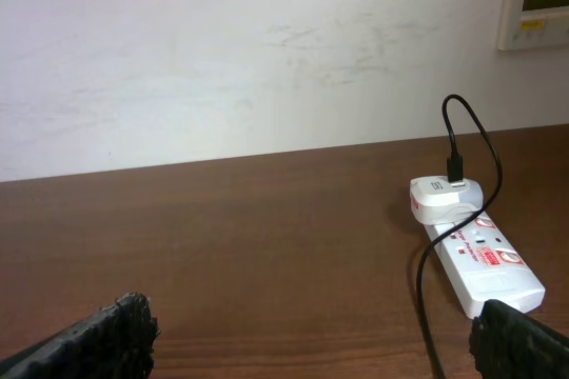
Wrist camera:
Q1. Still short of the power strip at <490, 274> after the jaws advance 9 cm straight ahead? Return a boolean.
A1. true

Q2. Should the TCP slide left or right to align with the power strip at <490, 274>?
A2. right

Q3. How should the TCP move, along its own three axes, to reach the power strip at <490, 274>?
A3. right by 14.5 cm, down by 11.4 cm and forward by 16.1 cm

